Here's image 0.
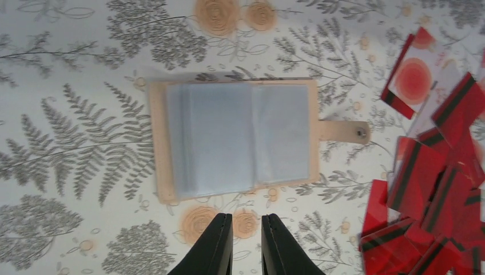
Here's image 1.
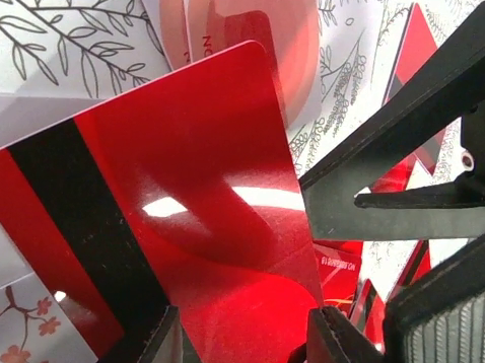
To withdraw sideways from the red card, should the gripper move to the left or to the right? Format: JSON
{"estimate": "right"}
